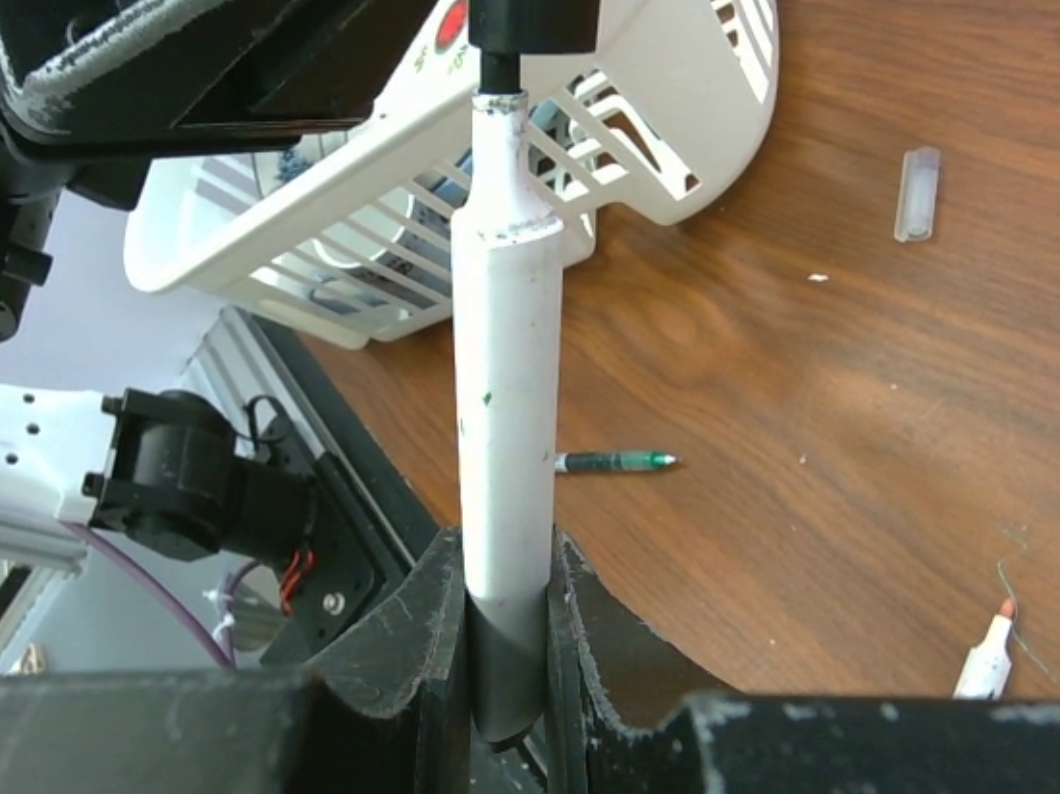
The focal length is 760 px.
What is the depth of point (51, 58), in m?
0.10
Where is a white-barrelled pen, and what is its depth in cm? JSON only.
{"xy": [511, 365], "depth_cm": 8.7}
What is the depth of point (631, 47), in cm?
29.4
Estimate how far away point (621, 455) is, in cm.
38.1
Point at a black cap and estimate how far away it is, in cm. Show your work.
Location: (534, 8)
Edge pixels: (469, 17), (598, 17)
Apparent span = 598 − 469 = 129 px
True span ≈ 1.3 cm
Distance = focal length × true span / apparent span = 760 × 1.3 / 129 = 7.7 cm
